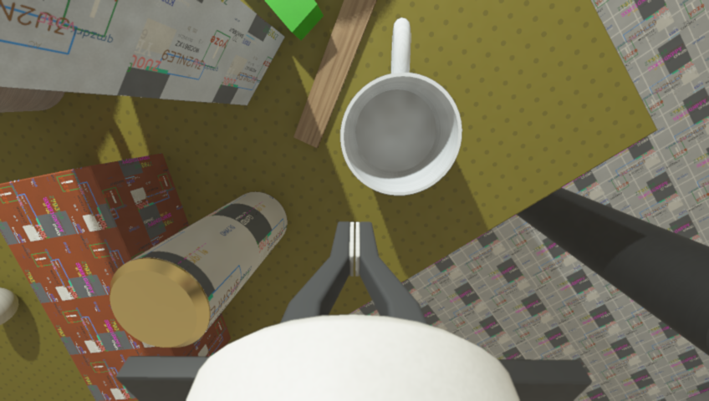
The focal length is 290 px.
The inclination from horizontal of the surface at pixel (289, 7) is 0 deg.
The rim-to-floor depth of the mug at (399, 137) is 6 centimeters.
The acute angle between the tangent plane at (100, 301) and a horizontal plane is 0 deg.
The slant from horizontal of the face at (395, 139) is 0 deg.
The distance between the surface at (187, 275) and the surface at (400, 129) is 18 centimeters.
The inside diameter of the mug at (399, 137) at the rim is 7 centimeters.
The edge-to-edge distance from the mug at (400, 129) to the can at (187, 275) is 8 centimeters.
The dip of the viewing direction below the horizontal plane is 73 deg.
